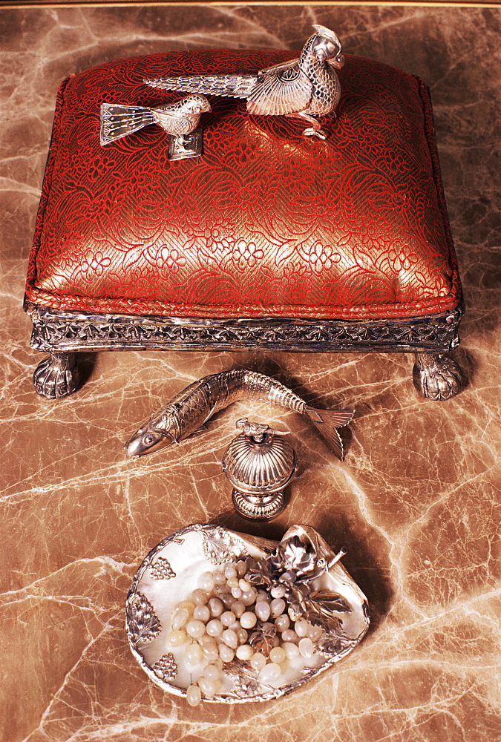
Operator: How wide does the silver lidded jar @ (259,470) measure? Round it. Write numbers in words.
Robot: four centimetres
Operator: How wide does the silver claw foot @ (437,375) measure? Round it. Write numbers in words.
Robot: three centimetres
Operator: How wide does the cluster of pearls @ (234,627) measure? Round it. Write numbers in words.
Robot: seven centimetres
